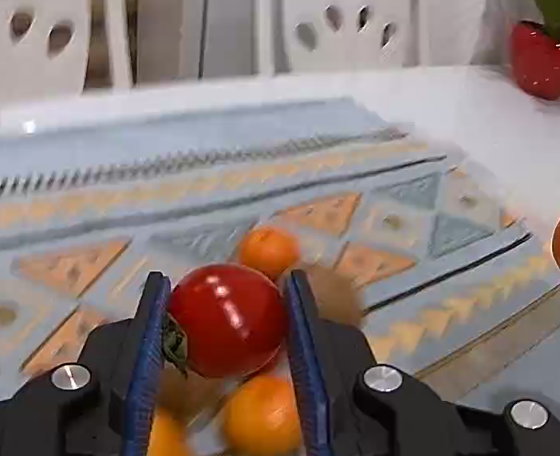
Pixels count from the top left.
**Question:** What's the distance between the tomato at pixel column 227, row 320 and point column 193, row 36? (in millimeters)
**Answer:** 1175

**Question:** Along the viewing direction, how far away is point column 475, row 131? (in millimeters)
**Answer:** 609

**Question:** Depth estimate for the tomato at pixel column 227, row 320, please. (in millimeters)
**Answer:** 104

